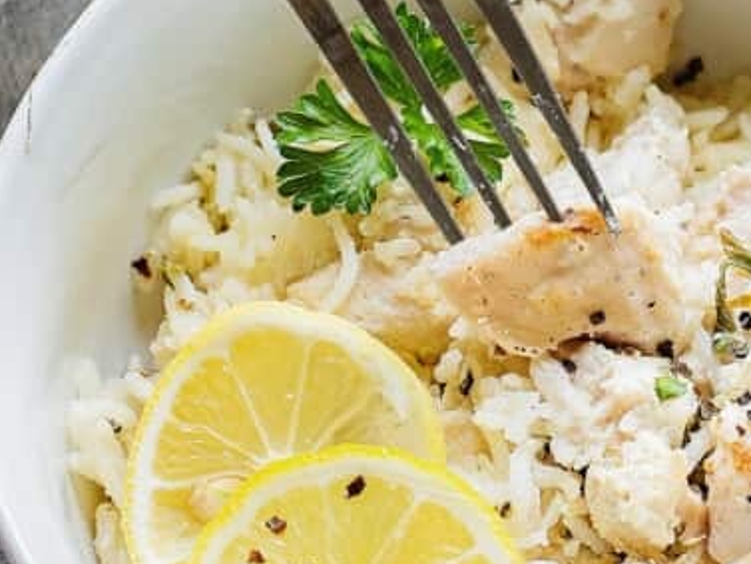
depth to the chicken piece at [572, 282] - 47.2 centimetres
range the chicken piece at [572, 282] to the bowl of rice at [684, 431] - 2.5 centimetres
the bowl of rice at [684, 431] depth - 47.1 centimetres
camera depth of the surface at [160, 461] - 46.1 centimetres
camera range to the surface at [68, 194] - 48.0 centimetres
